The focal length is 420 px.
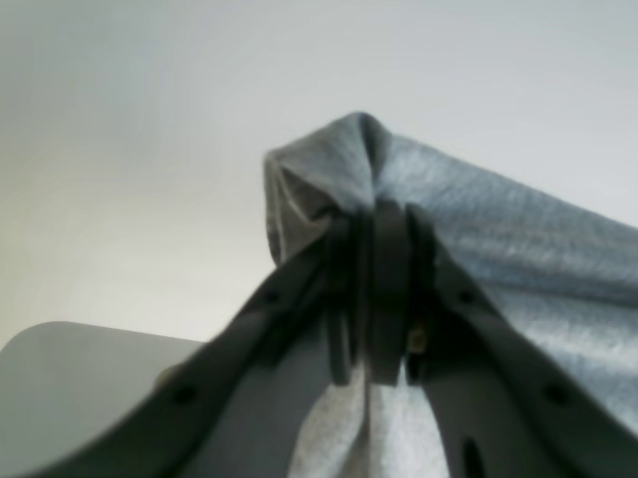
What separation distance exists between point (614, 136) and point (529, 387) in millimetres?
493

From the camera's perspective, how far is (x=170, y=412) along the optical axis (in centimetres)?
6.2

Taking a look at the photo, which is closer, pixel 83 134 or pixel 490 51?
pixel 490 51

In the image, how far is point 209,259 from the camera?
0.606 m

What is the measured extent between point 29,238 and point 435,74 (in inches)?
22.93

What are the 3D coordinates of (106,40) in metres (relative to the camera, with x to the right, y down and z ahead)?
(-0.218, -0.206, 0.480)

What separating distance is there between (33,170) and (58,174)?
3.1cm

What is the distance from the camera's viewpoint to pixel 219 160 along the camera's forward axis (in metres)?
0.532

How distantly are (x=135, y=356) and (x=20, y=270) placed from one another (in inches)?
9.19

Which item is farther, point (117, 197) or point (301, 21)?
point (117, 197)

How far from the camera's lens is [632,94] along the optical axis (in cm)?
40.6

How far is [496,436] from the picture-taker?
0.065 meters

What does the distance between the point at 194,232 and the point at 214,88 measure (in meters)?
0.192

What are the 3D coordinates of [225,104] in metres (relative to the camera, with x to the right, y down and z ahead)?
(-0.102, -0.150, 0.497)

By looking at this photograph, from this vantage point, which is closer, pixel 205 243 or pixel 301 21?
pixel 301 21

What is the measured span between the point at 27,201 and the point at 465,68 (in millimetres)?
574

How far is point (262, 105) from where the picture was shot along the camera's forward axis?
49.0cm

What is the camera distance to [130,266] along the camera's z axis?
2.086ft

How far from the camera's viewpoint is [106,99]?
1.687 feet

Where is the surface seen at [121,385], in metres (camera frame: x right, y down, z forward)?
(-0.242, 0.183, 0.554)

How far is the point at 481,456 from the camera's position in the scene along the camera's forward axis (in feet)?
0.231
